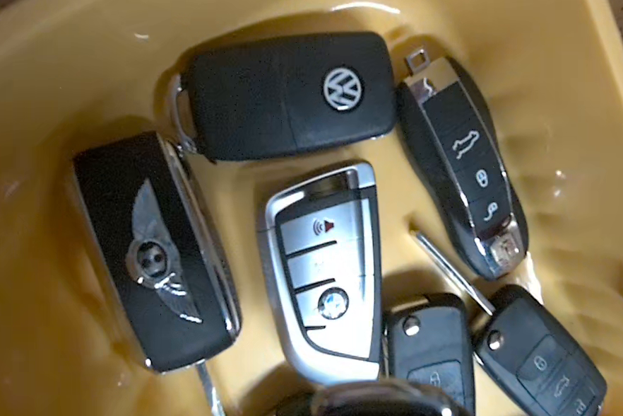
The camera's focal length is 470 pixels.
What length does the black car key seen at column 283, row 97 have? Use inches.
My estimate is 2.8 in.
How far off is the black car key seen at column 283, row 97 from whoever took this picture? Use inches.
Close to 5.7 in.
